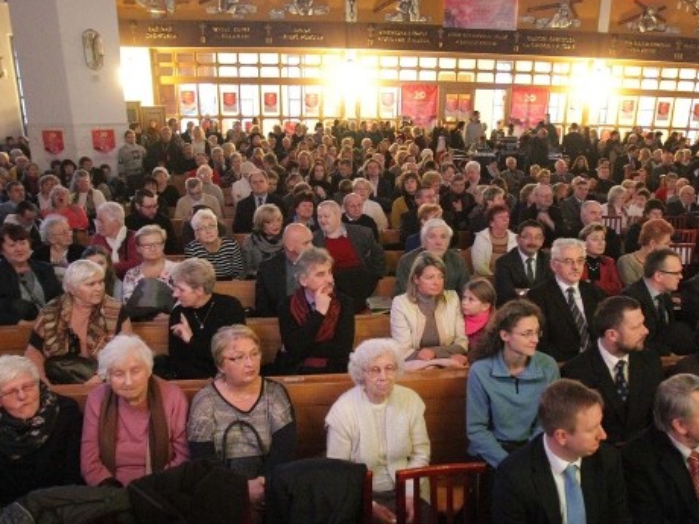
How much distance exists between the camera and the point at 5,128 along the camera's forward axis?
61.2 feet

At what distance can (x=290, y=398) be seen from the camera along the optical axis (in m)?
3.36

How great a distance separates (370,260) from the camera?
5672mm

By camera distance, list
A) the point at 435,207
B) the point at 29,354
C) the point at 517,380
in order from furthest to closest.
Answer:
the point at 435,207 > the point at 29,354 > the point at 517,380

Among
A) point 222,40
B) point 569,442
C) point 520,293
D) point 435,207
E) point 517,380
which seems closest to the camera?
point 569,442

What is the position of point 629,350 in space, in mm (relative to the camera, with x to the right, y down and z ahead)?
(1503, 473, 3183)

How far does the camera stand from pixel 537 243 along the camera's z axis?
504 centimetres

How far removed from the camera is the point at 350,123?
687 inches

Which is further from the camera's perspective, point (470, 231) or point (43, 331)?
point (470, 231)

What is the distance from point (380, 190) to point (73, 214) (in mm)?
4045

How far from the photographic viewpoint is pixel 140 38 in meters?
16.9

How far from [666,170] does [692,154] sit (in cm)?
299

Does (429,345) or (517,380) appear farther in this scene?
(429,345)

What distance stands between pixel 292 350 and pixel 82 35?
34.0 ft

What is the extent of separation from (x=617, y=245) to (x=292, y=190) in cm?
399

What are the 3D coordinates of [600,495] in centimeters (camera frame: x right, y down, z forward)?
(103, 96, 241)

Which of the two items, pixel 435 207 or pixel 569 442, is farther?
pixel 435 207

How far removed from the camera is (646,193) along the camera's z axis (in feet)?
26.6

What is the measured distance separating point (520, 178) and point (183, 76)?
11.6 m

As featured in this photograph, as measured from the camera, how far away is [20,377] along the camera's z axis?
8.91 ft

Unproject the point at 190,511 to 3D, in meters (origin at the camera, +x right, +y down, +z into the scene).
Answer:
(-0.57, 0.91, 2.23)

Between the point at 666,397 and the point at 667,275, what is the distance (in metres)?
1.88

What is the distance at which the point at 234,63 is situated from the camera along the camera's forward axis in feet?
60.8
